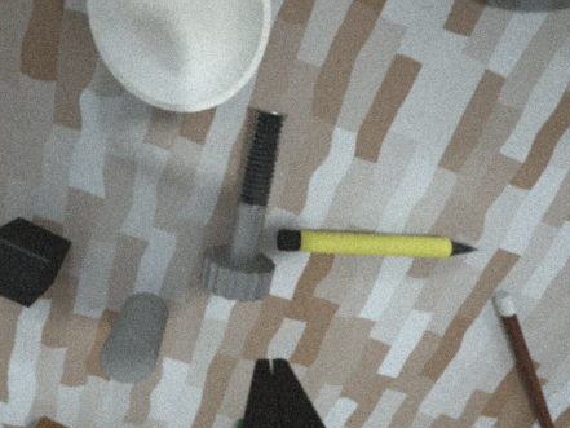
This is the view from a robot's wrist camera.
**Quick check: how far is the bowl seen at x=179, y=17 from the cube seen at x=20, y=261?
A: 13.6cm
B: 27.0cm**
A

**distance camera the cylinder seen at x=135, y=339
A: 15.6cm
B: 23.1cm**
A

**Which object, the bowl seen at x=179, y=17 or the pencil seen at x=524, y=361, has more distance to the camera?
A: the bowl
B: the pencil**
B

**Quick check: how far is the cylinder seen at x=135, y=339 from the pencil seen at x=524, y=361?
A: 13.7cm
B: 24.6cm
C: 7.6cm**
B

